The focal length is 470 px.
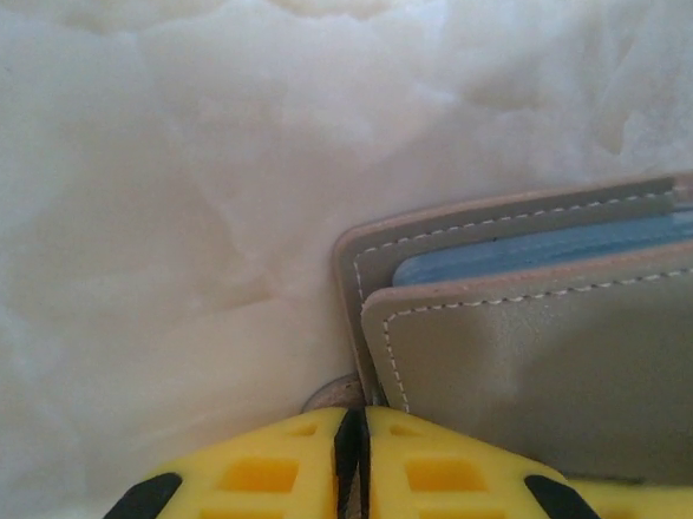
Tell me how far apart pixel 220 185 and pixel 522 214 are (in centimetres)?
5.2

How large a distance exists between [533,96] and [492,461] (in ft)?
0.212

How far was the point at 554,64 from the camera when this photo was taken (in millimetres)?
86

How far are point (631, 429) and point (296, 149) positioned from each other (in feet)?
0.245

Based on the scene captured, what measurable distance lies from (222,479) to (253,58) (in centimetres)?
5.9

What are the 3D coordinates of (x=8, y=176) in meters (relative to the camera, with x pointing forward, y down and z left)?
(0.054, -0.010, 0.040)

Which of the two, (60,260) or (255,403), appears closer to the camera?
(60,260)

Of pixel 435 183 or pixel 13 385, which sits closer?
pixel 13 385

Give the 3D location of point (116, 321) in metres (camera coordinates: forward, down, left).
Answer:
(0.067, 0.009, 0.033)

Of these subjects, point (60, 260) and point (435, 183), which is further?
point (435, 183)

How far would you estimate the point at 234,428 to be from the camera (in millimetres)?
84

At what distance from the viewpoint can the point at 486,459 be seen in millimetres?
68

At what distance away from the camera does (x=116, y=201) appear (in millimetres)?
61

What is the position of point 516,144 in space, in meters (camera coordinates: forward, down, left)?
(0.089, -0.022, -0.033)

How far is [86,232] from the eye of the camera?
6.1cm

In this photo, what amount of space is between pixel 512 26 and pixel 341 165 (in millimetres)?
39

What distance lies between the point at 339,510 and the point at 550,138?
0.082 meters

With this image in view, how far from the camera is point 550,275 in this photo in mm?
71

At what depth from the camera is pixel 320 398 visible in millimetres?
89

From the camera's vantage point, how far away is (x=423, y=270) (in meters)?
0.081

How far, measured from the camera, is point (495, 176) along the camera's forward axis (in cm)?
9.0
